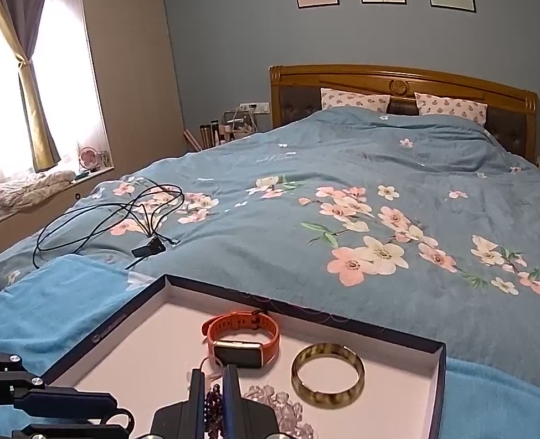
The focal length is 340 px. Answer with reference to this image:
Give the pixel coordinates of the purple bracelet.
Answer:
(215, 427)

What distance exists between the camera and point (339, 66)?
2.092 m

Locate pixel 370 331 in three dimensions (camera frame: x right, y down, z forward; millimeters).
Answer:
(91, 93, 277)

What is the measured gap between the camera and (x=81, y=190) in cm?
215.6

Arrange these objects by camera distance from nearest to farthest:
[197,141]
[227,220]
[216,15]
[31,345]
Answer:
[31,345] → [227,220] → [216,15] → [197,141]

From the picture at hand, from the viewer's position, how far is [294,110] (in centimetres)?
230.8

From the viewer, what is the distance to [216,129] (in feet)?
8.273

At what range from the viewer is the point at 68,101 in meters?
2.198

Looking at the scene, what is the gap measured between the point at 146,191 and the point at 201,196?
206 millimetres

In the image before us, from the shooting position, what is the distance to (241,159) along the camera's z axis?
1.287 m

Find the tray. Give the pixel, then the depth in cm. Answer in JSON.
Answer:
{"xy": [433, 410], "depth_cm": 20.2}

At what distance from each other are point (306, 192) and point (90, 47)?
7.222 ft

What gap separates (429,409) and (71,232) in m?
0.902

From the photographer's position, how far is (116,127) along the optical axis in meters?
2.353

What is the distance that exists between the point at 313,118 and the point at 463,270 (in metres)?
1.570

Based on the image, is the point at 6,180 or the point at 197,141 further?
the point at 197,141

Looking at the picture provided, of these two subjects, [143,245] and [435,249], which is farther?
[143,245]

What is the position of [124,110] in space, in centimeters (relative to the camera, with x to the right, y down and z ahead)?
(-107.2, -89.4, 239.0)

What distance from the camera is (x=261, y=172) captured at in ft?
3.465
